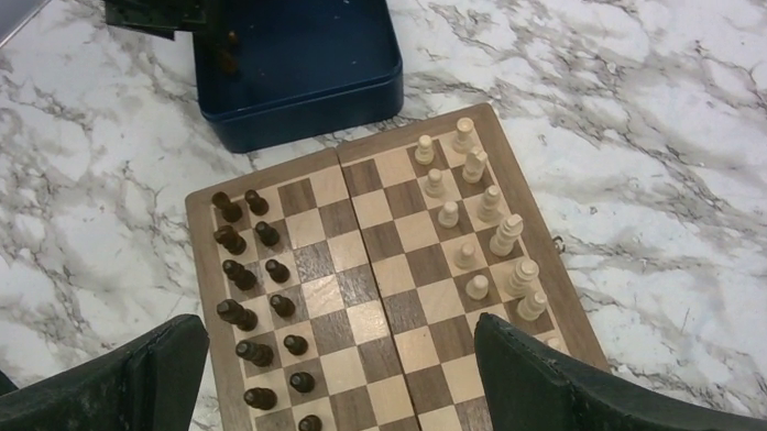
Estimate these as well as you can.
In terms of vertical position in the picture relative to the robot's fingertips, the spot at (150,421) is further down.
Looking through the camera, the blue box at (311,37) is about 499 millimeters away.
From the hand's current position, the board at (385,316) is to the right.
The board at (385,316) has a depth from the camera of 375 millimeters.
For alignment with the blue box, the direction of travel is left.
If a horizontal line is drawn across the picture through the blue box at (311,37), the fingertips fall below it.
